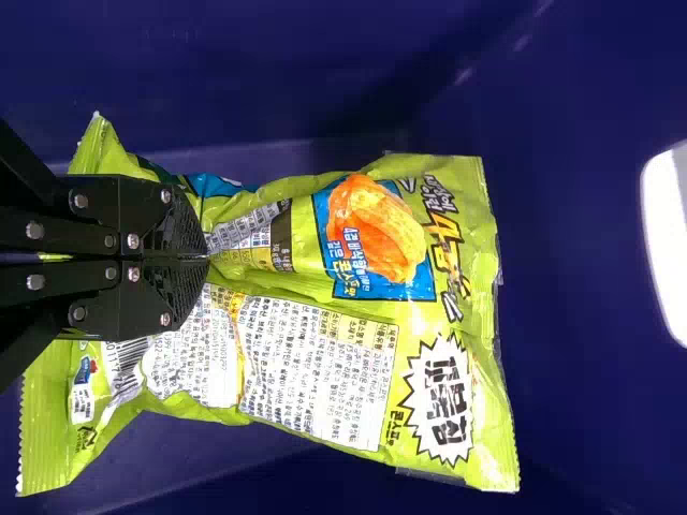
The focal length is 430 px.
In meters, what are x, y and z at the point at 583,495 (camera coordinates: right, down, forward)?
(0.155, 0.159, 0.277)

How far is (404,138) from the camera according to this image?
1.160 ft

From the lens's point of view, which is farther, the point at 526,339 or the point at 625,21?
the point at 526,339

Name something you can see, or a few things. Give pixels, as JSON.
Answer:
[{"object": "white starburst label", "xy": [438, 399]}, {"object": "green snack bag", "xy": [354, 322]}]

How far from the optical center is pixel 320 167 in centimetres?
32.4

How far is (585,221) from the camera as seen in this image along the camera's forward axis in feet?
0.823

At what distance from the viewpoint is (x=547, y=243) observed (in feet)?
0.918

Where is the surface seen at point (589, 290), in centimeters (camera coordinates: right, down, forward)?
(14.7, 2.1, 25.6)

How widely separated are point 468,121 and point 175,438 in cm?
31.9

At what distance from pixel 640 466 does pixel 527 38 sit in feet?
0.881

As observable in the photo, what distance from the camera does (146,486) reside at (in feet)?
0.922

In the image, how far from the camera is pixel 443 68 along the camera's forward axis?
30.4 cm

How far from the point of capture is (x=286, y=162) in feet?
1.039

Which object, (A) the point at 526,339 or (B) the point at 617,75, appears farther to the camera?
(A) the point at 526,339

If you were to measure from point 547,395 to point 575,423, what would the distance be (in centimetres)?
2.5

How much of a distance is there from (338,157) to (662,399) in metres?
0.257

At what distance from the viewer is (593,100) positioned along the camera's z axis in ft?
0.771
